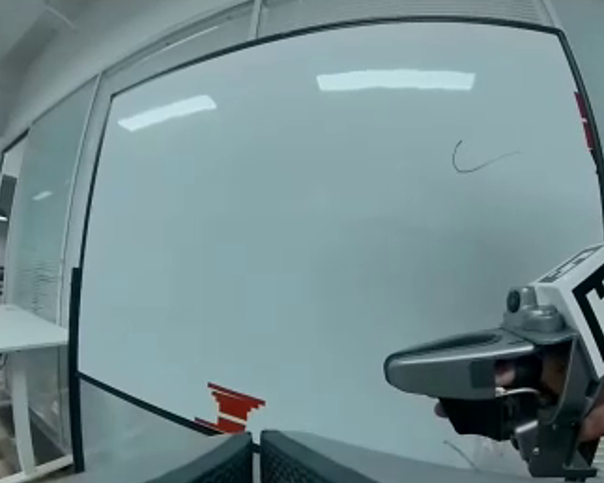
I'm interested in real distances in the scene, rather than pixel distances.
1. Length of the straight line joining the spot at (468, 160) and the spot at (341, 354)?
approximately 389 mm
2. Let me know the depth of the spot at (341, 354).
approximately 445 mm
3. how far apart the spot at (423, 330) and the spot at (475, 278)
approximately 116 mm
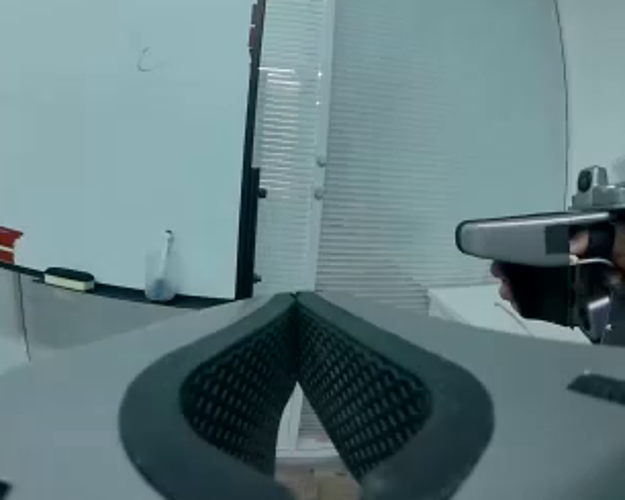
4. Length of the straight line joining the spot at (21, 186) and the spot at (27, 52)?
approximately 364 mm
5. Let me know the depth of the spot at (27, 52).
approximately 496 mm
6. how far apart the spot at (499, 78) and the spot at (305, 90)
approximately 803 mm
